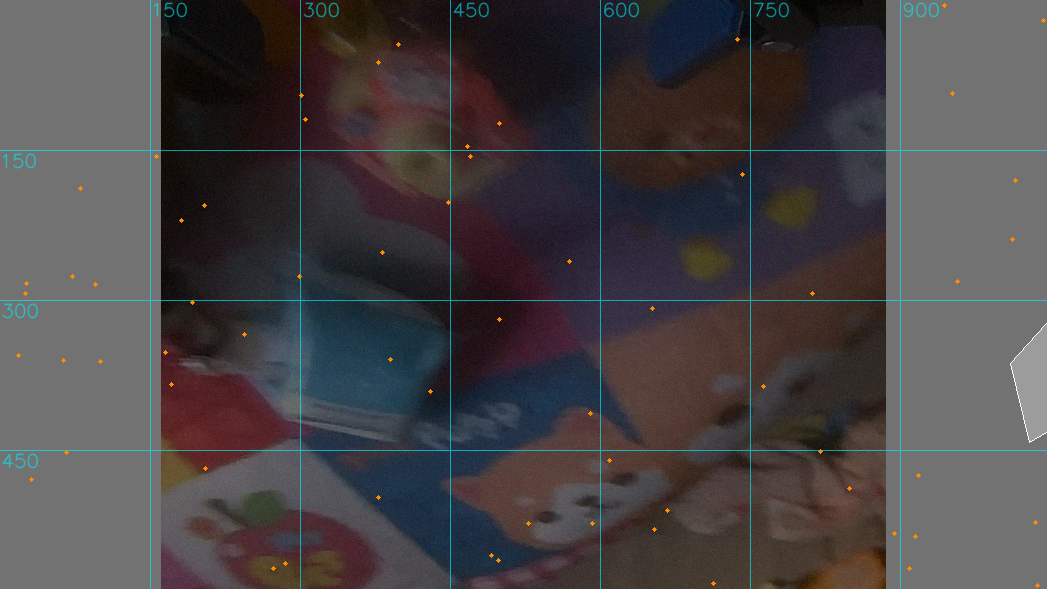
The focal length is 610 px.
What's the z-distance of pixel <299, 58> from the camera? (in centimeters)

Around 15.6cm.

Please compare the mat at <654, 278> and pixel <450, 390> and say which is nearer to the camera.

The mat at <654, 278>.

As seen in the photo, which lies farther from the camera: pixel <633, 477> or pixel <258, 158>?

Pixel <633, 477>.

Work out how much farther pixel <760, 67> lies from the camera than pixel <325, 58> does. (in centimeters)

Around 2.5cm.

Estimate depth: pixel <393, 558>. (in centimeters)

Around 42.7cm.

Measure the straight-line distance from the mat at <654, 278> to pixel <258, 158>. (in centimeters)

Around 17.0cm.

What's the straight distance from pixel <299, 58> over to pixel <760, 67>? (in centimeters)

Around 14.7cm.

